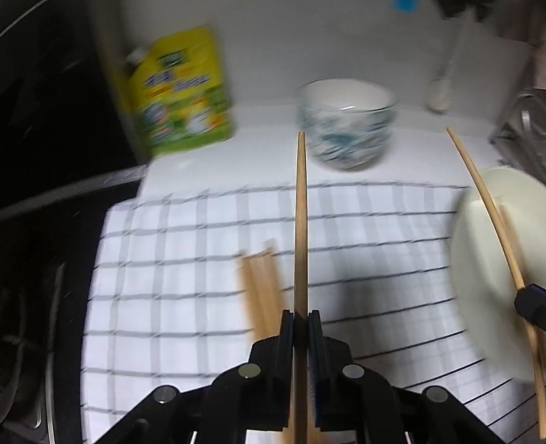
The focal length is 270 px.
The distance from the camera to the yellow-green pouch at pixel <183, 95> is 13.2 inches.
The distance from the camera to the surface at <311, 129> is 11.9 inches.
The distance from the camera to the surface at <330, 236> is 11.3 inches.
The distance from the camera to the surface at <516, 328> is 5.5 inches.
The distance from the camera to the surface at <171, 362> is 8.3 inches.
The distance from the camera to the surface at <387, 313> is 9.3 inches.
